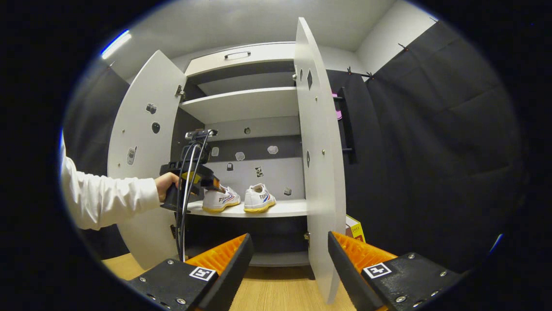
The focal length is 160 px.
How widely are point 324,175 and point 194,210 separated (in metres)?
0.46

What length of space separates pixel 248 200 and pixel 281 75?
598 mm

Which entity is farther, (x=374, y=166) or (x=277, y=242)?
(x=374, y=166)

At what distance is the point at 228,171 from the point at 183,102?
16.90 inches

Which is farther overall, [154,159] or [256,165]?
[256,165]

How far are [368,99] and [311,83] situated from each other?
963mm

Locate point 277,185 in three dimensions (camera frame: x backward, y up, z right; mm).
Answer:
(-712, -161, 7)

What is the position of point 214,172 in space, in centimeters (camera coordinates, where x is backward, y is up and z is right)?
(-74.1, -9.3, -31.0)

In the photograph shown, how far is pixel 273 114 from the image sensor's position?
2.378ft

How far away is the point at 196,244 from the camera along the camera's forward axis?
1.537 feet

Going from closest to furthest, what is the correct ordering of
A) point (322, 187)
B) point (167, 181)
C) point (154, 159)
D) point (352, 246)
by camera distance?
point (352, 246), point (322, 187), point (167, 181), point (154, 159)

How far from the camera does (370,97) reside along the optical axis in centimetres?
94.0

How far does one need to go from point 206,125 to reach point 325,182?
30.46 inches

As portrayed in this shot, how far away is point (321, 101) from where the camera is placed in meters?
0.20

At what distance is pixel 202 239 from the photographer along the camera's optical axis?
0.53 metres

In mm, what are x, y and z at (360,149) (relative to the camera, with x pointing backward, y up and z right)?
(-857, 47, 521)

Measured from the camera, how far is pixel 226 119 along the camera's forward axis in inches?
29.54

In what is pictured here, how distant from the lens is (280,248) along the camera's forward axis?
18.83 inches

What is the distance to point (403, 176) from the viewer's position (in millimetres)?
678

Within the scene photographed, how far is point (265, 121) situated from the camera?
30.36 inches

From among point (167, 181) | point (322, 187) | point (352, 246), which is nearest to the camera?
point (352, 246)

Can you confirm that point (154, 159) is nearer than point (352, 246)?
No

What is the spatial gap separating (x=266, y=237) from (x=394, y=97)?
3.883 ft
